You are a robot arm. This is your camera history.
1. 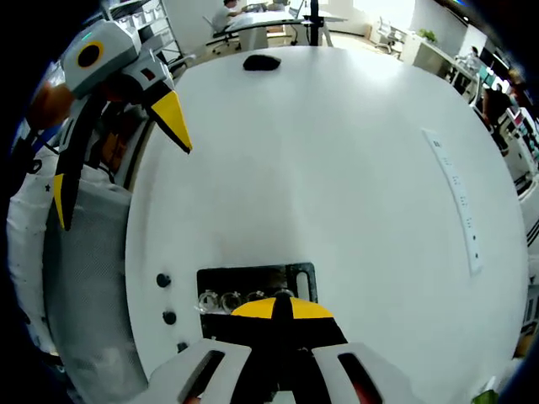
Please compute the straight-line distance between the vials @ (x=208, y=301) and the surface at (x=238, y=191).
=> approximately 14.0 centimeters
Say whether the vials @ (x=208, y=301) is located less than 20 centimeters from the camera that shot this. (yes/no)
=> yes
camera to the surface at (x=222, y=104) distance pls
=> approximately 29.6 centimeters
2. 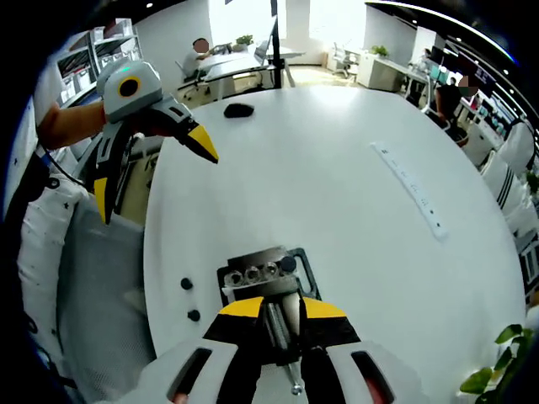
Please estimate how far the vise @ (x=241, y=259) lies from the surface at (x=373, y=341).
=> approximately 23.5 centimeters
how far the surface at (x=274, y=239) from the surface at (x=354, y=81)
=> approximately 421.6 centimeters
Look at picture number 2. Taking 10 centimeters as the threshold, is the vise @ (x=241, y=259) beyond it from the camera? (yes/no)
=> yes
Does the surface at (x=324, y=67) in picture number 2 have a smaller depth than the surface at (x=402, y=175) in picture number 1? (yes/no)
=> no
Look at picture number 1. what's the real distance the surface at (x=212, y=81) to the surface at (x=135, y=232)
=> approximately 39.4 centimeters
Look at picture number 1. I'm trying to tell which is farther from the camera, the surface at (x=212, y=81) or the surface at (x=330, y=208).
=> the surface at (x=212, y=81)
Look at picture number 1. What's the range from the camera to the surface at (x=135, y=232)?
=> approximately 22.3 centimeters
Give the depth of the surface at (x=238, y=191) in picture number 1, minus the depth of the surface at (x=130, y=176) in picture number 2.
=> -121.1 centimeters
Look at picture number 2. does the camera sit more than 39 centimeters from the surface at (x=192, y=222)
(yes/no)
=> no
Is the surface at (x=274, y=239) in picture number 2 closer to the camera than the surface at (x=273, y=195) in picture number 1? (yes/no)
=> no
